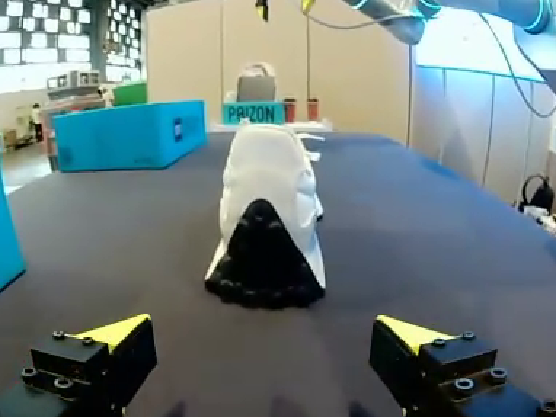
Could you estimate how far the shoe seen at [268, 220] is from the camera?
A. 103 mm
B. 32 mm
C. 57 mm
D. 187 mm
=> D
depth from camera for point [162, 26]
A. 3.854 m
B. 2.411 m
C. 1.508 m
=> B
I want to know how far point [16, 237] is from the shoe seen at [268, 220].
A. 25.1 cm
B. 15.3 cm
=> A
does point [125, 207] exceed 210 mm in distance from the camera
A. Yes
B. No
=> A
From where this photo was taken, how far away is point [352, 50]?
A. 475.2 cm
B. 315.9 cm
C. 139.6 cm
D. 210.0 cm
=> D
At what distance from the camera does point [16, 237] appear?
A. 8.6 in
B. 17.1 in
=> A
